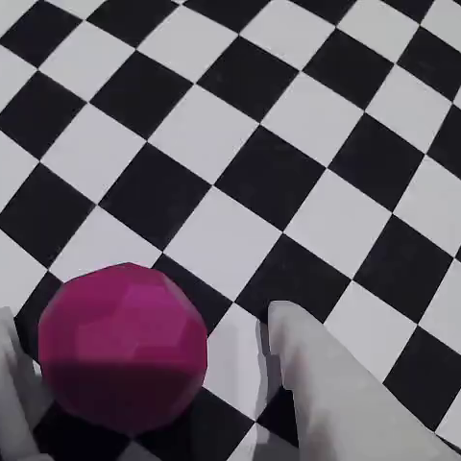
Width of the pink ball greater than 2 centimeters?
Yes.

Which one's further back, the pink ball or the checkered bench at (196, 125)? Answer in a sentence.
As for the pink ball and the checkered bench, the farther away is the checkered bench.

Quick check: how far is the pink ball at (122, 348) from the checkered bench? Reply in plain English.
Straight-line distance, the pink ball to the checkered bench: 6.5 centimeters.

